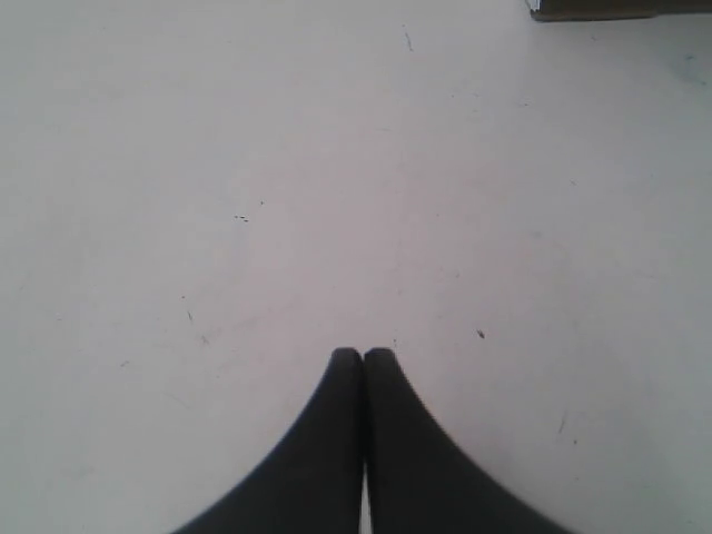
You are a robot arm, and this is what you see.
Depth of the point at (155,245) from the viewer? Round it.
29 cm
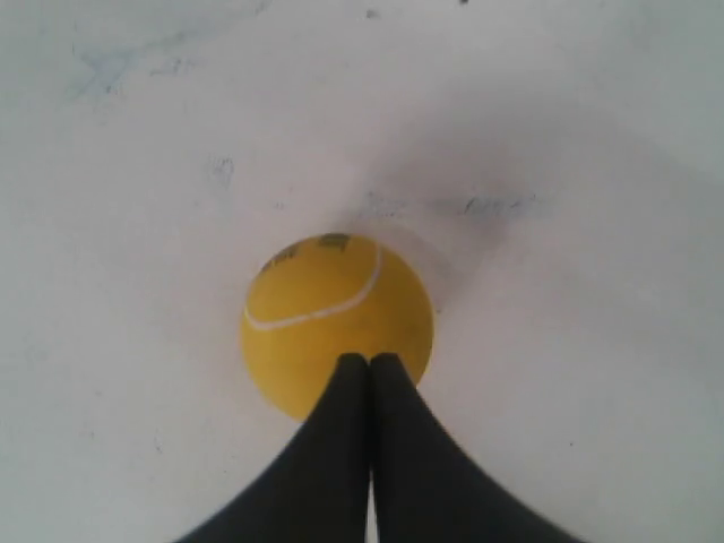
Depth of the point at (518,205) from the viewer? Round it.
22 cm
